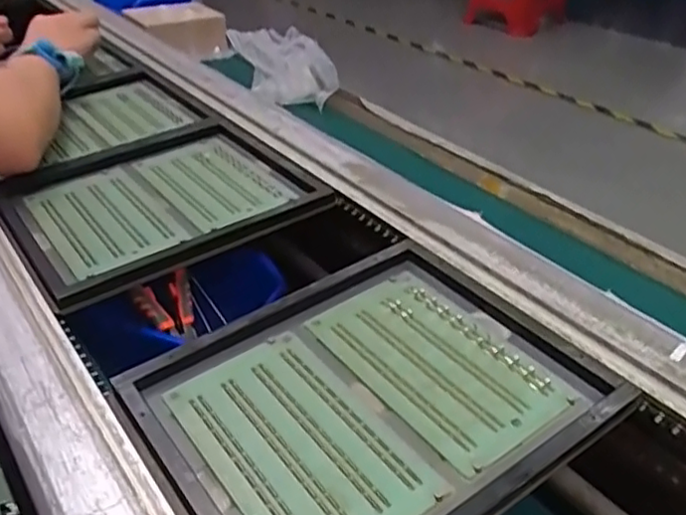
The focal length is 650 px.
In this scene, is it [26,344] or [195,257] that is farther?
[195,257]

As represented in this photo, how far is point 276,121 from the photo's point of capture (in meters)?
0.638

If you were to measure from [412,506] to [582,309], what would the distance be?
0.169 meters

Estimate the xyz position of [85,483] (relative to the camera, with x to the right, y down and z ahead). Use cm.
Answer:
(-12.0, 10.5, 29.7)

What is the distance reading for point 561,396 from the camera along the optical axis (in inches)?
13.70

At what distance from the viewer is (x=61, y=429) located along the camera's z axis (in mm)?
321

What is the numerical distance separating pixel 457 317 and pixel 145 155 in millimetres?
332

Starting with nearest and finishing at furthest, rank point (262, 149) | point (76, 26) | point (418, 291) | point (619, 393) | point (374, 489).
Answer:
point (374, 489) → point (619, 393) → point (418, 291) → point (262, 149) → point (76, 26)

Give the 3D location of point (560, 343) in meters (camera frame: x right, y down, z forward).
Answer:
(0.124, 0.049, 0.377)

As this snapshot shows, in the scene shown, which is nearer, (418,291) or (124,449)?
(124,449)

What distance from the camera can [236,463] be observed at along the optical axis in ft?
1.046

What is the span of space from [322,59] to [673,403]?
2.108 ft

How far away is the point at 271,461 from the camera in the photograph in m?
0.319

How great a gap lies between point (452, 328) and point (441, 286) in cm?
3.8

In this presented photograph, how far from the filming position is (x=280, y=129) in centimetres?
60.8

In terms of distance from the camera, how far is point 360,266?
1.424ft

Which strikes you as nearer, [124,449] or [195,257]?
[124,449]

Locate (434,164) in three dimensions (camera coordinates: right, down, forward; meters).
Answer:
(0.100, -0.101, 0.719)

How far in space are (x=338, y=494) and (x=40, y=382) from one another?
0.570ft

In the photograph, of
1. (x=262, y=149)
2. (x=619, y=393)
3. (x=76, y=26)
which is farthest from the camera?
(x=76, y=26)

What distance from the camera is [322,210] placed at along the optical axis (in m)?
0.512

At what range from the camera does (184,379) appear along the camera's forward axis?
364 mm

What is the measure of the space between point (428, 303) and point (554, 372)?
86 millimetres
